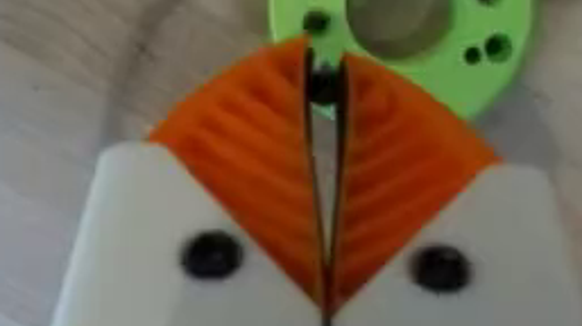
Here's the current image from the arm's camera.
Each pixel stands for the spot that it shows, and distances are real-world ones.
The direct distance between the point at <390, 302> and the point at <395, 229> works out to 22 mm.
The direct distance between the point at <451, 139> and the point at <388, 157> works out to 14 mm.
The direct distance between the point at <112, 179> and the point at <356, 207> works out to 48 mm.
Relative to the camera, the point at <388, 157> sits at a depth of 172 mm.
